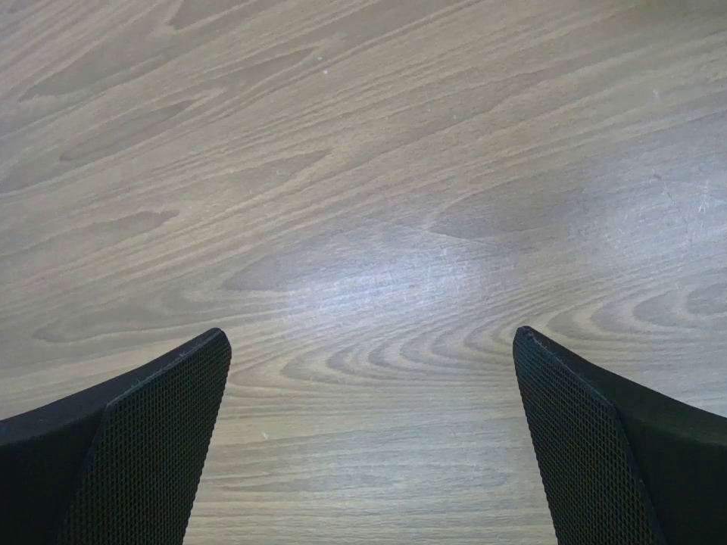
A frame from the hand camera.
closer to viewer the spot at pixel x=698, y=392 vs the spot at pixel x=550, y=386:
the spot at pixel x=550, y=386
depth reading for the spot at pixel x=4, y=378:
46.3 cm
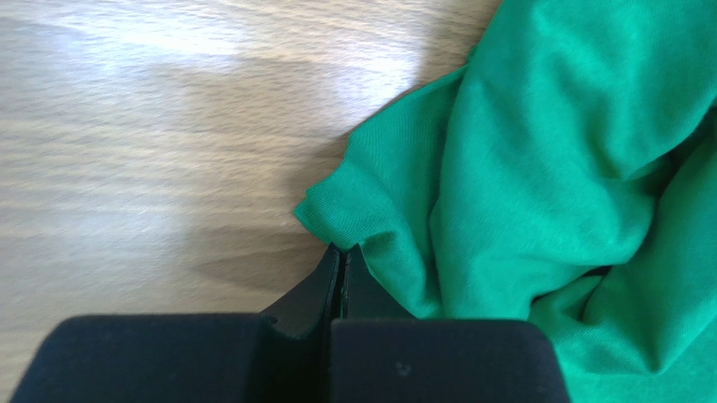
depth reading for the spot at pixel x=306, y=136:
13.8 cm
